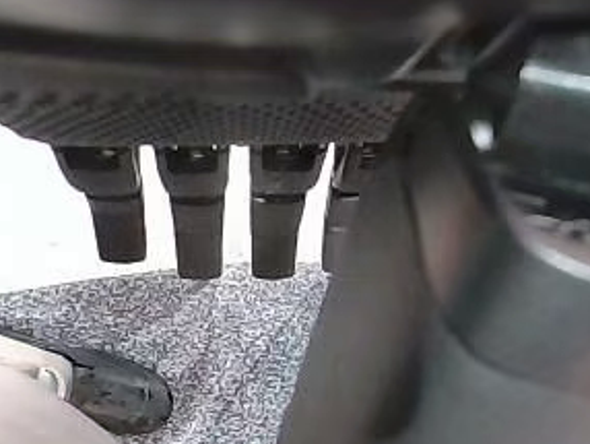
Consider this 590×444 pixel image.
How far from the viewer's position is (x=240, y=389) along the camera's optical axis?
59.6 centimetres

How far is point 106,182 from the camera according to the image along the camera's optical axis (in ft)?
0.449

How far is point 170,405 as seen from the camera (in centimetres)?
57.9

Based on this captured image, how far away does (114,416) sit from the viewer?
22.18 inches

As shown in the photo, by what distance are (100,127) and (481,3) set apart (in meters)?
0.047

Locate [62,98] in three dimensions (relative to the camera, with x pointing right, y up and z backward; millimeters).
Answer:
(-26, 14, -69)

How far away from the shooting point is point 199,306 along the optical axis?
23.73 inches

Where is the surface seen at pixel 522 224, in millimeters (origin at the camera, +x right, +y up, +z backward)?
(20, 0, -58)

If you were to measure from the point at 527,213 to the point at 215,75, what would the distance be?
3.3 cm

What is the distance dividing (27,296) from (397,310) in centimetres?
56.3

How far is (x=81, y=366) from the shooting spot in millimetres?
563

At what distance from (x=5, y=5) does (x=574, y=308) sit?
0.188 feet

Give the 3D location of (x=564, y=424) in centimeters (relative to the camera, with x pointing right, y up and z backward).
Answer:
(2.7, -2.0, -6.3)

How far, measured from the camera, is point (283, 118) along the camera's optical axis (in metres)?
0.078

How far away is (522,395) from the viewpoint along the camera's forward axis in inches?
2.43

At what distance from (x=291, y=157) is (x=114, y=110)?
0.064 metres

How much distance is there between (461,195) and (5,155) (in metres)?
0.596

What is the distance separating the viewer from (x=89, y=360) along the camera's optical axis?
1.860 feet
